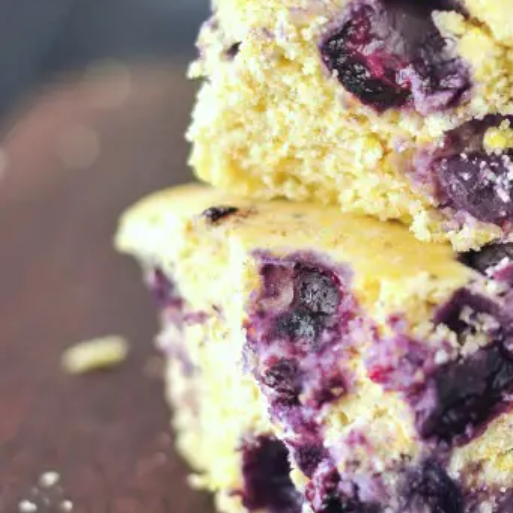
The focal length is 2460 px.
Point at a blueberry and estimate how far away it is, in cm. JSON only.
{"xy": [397, 51], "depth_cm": 23.5}
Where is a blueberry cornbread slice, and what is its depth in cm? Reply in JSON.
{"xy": [431, 385], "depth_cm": 23.1}
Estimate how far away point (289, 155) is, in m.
0.245
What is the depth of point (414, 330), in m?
0.229
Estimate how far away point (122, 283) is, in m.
0.297
